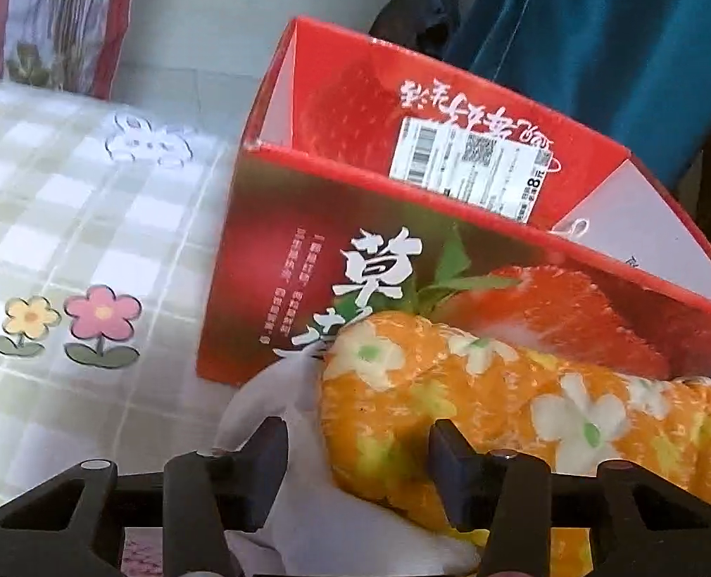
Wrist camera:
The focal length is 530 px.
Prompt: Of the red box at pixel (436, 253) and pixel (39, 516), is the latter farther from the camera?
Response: no

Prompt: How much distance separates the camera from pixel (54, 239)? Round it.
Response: 11 inches

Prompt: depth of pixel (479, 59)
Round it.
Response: 17 inches

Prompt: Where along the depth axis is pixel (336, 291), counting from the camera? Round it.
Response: 8 inches

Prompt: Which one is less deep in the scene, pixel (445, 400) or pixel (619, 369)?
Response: pixel (445, 400)

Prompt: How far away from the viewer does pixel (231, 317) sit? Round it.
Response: 9 inches

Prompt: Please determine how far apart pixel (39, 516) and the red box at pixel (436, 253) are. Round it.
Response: 6 inches

